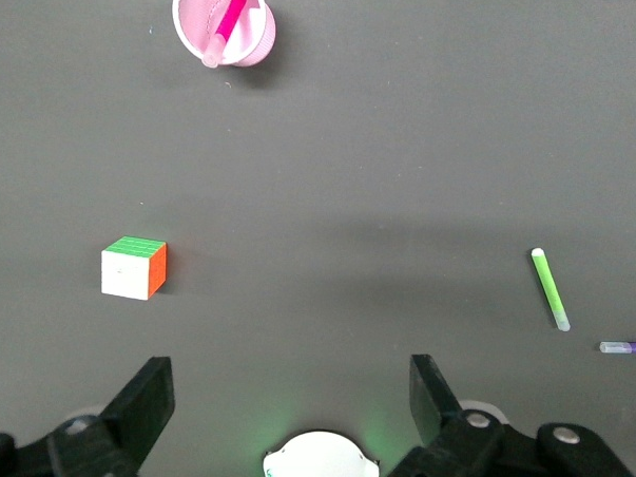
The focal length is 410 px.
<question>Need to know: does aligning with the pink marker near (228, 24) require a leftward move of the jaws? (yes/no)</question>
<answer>Yes</answer>
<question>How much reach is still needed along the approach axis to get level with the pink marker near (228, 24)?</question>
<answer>Roughly 0.269 m</answer>
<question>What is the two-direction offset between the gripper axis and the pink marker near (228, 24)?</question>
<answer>Left by 0.082 m and up by 0.245 m</answer>
